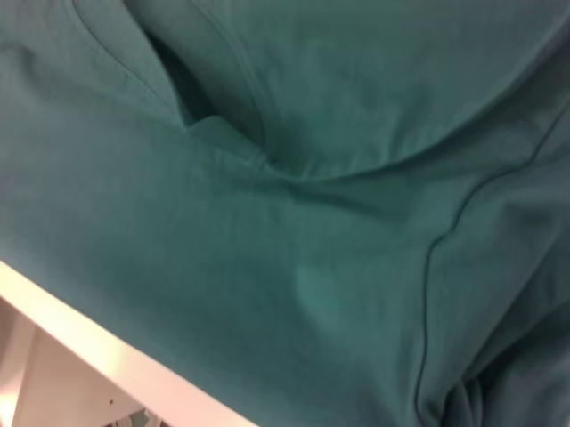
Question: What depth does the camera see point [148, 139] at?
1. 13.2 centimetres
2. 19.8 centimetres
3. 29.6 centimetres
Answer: 3

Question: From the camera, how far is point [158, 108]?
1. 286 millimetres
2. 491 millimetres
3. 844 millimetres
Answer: 1

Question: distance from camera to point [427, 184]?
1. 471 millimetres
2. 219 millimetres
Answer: 2

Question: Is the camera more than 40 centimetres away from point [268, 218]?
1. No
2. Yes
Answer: 1

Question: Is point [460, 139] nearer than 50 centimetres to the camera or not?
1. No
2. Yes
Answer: 2

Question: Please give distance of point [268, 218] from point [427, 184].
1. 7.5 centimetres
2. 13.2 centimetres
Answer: 1

